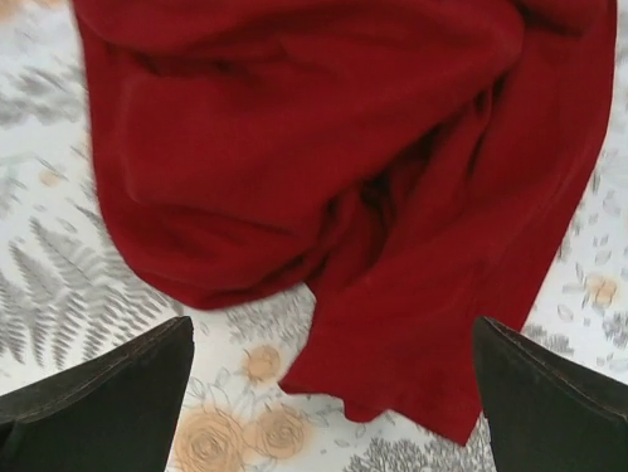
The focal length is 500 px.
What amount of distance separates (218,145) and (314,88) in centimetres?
5.0

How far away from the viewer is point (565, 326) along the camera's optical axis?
0.833 ft

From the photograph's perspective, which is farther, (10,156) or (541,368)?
(10,156)

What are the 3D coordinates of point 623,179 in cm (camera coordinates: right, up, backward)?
(16.7, 3.1, -26.0)

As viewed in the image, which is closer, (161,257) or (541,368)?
(541,368)

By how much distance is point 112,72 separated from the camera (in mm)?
298

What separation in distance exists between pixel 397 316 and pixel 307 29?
0.135m

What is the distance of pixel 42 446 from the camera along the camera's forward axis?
0.242 ft

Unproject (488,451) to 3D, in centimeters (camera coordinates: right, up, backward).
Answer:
(9.3, -11.4, -25.0)

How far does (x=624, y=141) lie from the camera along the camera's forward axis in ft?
0.863

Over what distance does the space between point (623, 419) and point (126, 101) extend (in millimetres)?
230

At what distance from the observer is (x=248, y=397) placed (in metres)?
0.272

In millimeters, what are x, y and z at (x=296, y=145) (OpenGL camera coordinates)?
(-7, 36, -200)

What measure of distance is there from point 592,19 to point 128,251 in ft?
0.853

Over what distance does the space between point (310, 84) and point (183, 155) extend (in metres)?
0.064

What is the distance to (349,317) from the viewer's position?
22.6 centimetres

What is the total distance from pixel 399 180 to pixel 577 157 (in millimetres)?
92

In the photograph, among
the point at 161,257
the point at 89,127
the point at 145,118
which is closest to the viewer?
the point at 145,118

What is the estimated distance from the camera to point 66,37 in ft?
1.049

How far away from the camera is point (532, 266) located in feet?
0.835

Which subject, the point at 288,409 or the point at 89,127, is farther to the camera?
the point at 89,127

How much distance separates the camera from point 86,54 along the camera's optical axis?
0.308 meters

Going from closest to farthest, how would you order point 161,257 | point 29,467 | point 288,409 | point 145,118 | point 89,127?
point 29,467 < point 145,118 < point 161,257 < point 288,409 < point 89,127
